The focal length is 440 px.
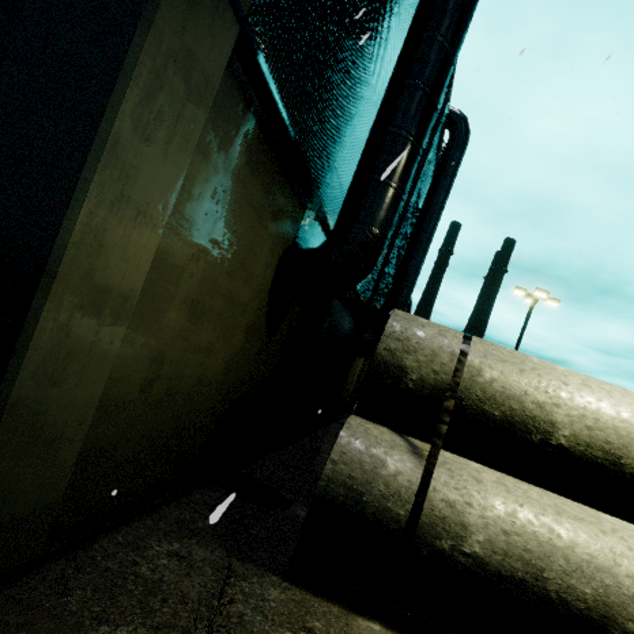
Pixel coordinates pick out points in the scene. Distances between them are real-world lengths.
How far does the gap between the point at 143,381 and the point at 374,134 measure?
17.9ft

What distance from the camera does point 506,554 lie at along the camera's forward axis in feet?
14.5

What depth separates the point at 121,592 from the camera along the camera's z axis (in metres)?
3.68

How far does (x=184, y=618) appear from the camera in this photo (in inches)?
142

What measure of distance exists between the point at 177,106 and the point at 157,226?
0.95 m

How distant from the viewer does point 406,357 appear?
236 inches

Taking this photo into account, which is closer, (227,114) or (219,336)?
(227,114)

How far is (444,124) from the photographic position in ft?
70.5

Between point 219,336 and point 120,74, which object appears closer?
point 120,74

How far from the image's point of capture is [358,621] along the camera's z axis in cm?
442

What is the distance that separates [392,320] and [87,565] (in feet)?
15.3

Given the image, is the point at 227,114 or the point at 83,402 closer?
the point at 83,402

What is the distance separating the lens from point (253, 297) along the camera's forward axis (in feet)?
22.8

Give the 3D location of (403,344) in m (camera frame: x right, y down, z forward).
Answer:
(1.23, 0.42, 6.09)

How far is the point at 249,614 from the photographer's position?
155 inches

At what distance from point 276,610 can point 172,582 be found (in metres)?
1.08

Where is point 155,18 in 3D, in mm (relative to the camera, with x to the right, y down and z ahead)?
(-1084, -2002, 3258)

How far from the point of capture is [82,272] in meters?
3.28

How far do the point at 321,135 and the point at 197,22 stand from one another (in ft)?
13.1

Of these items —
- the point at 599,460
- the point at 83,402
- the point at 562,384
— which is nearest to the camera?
the point at 83,402

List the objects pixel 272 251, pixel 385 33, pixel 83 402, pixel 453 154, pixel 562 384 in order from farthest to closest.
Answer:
pixel 453 154 > pixel 385 33 > pixel 272 251 > pixel 562 384 > pixel 83 402

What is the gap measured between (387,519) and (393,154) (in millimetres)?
5628

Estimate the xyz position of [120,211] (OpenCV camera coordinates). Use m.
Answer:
(-1.47, -0.77, 3.46)
